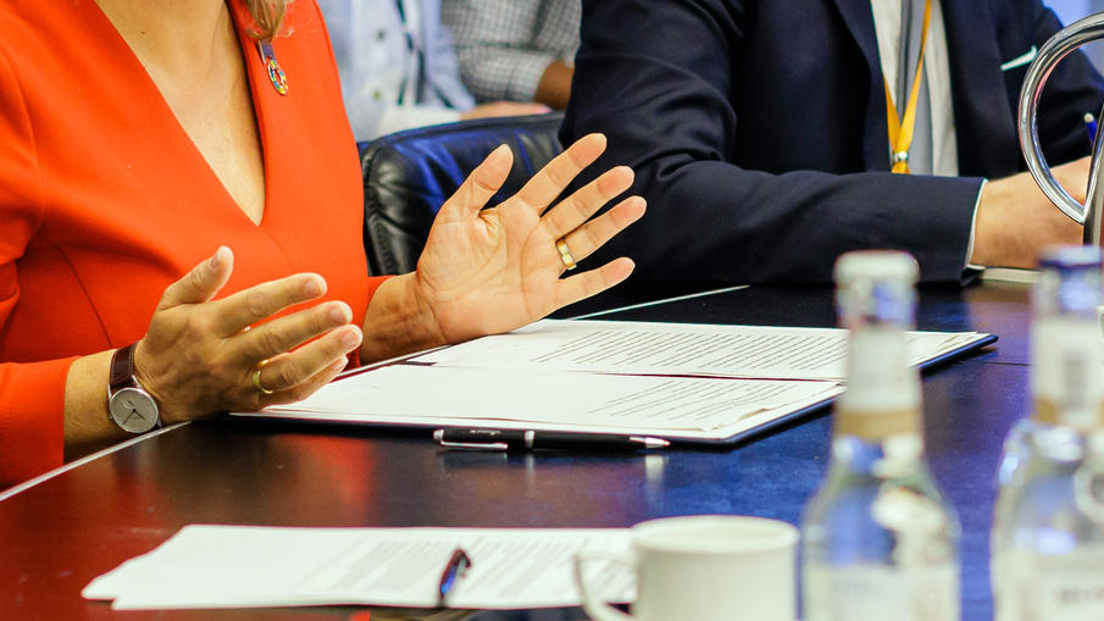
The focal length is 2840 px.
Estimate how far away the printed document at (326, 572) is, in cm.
155.8
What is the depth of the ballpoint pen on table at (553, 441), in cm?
192.0
